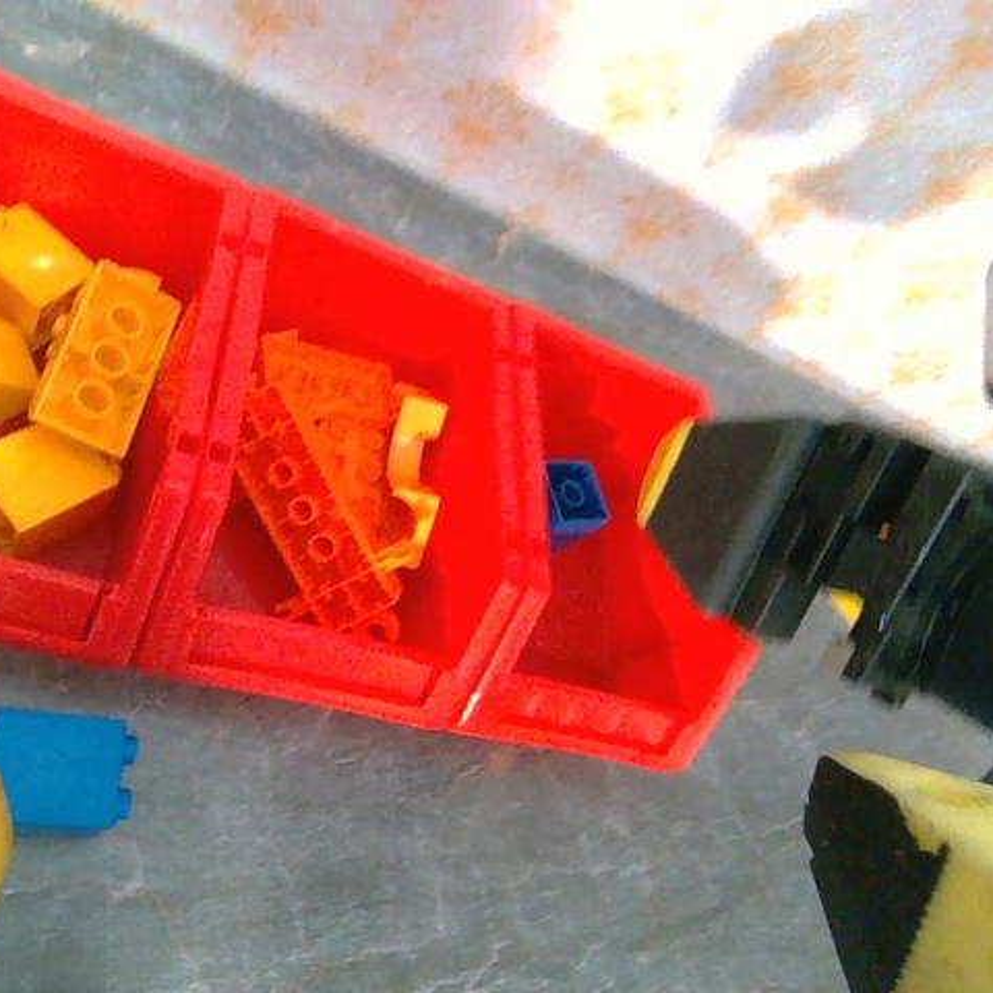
Operator: How far must the arm move sideways so the gripper is aligned with the blue block? A rough figure will do.
Robot: left 10 cm
Operator: How far off is the blue block from whoever took this picture? A rough figure will do.
Robot: 24 cm
